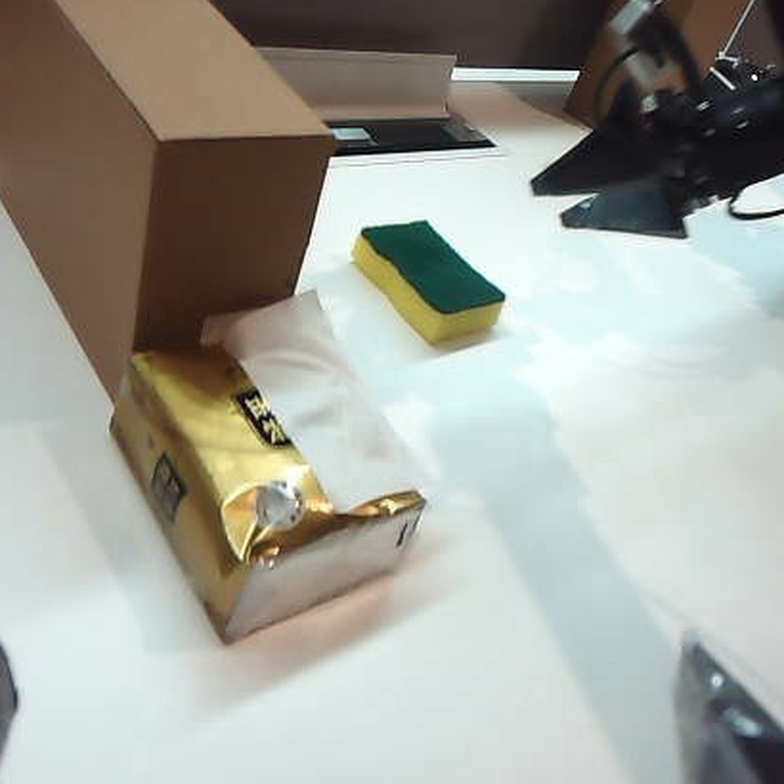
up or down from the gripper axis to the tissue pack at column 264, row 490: Down.
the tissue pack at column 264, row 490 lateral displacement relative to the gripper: Left by 6 cm.
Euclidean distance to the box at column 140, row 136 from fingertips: 33 cm.
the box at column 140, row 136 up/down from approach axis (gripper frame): Down by 3 cm.
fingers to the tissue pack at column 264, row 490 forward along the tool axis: 24 cm.
